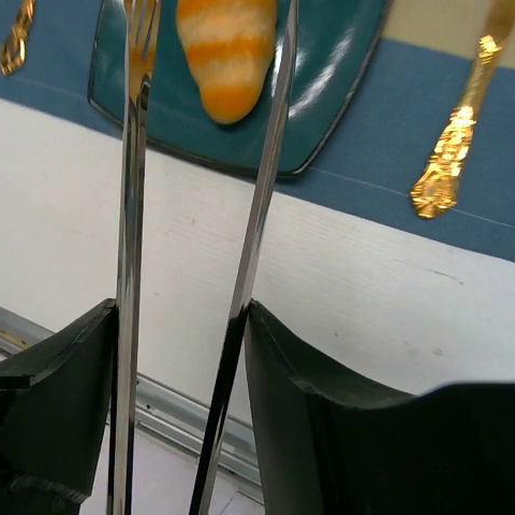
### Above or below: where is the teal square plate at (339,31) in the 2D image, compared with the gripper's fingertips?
In the 2D image, the teal square plate at (339,31) is above the gripper's fingertips.

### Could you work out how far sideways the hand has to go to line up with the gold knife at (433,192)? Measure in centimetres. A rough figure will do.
Relative to the jaws, the side-to-side position of the gold knife at (433,192) is 15 centimetres to the right.

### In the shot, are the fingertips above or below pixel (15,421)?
The fingertips appear above pixel (15,421) in the shot.

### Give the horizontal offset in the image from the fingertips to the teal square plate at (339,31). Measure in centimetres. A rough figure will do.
The off-center distance of the teal square plate at (339,31) from the gripper centerline is 9 centimetres to the right.

